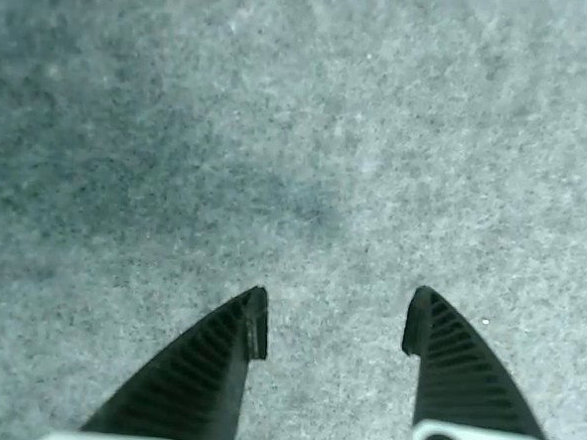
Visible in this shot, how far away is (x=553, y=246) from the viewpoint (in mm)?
154

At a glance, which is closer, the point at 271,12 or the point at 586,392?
the point at 271,12

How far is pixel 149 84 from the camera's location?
145mm

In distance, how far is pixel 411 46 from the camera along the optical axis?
5.62 inches

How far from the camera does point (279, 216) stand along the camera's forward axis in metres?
0.152

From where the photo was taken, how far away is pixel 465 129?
0.482 feet

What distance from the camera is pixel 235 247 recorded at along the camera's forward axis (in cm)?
15.4

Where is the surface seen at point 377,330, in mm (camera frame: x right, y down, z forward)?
(30, 39, 159)

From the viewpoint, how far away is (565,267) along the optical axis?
155mm

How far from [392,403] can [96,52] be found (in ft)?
0.514

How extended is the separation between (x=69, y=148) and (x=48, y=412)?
3.78 inches

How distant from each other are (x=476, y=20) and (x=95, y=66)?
0.122 metres

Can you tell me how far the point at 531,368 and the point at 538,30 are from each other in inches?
4.59

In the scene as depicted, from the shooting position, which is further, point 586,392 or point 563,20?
point 586,392

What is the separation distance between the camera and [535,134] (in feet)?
0.482

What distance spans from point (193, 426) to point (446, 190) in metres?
0.109

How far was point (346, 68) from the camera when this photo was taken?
144 mm

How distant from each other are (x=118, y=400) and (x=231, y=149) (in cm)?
8.7

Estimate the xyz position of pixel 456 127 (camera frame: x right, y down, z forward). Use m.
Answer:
(0.054, -0.031, 0.147)

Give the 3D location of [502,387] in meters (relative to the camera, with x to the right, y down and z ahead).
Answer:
(0.041, 0.033, 0.087)
